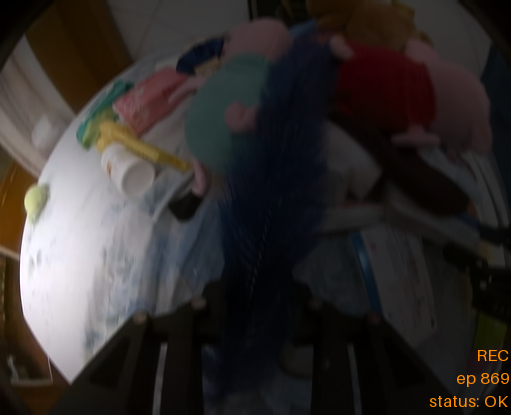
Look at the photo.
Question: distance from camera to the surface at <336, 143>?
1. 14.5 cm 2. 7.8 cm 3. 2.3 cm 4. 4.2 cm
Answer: 1.

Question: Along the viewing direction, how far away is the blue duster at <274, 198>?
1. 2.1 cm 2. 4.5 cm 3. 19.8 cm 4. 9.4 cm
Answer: 4.

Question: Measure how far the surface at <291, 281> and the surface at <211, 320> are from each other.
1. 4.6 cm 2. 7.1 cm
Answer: 1.

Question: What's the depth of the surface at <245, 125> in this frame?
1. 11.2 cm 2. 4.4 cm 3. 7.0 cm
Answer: 1.

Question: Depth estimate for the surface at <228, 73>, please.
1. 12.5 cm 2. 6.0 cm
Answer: 1.

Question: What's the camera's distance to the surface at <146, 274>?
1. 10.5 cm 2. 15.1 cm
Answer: 2.

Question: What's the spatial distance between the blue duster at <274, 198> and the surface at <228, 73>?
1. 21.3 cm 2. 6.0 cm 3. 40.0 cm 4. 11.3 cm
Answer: 4.

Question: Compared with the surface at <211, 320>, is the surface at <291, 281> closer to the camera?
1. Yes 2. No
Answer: 2.

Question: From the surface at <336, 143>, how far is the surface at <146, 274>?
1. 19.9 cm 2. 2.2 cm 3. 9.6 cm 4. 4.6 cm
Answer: 1.

